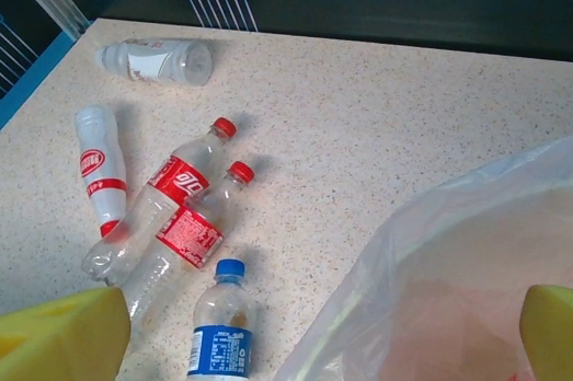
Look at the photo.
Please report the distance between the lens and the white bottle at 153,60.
approx. 63.7 centimeters

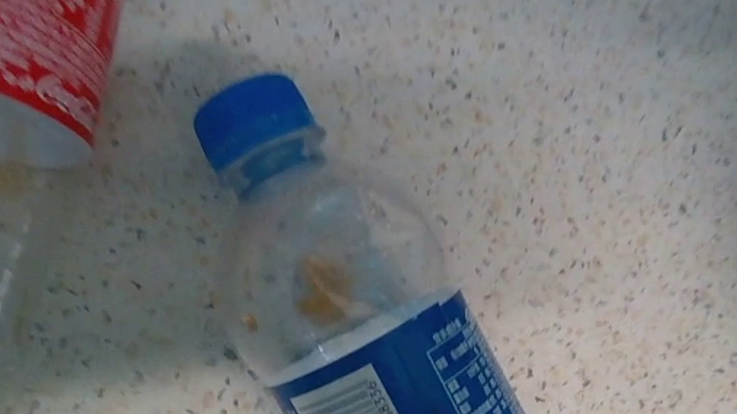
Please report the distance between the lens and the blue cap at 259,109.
approx. 13.9 centimeters

